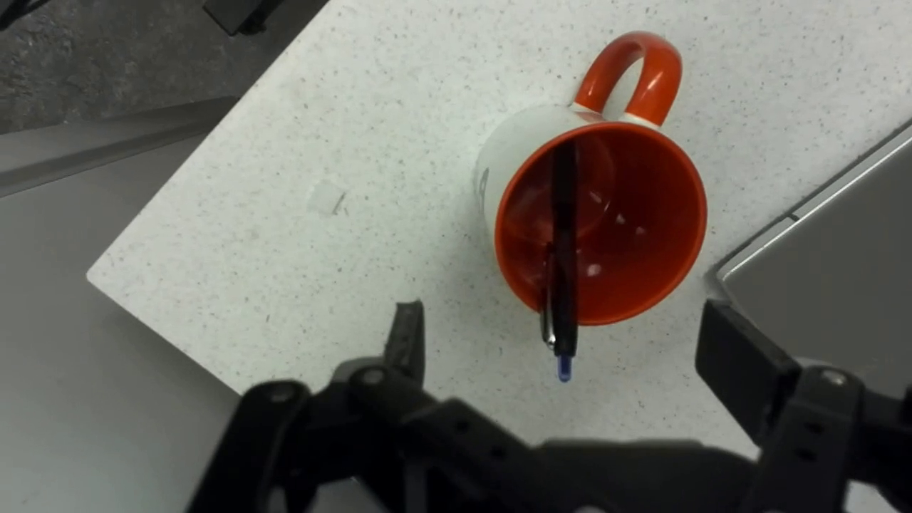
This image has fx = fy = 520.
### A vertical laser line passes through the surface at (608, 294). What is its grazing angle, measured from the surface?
1 deg

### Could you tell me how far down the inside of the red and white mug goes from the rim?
8 cm

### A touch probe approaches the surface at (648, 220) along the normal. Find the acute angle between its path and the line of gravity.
85 deg

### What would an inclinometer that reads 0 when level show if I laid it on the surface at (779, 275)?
2 deg

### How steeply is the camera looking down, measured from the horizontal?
71 deg

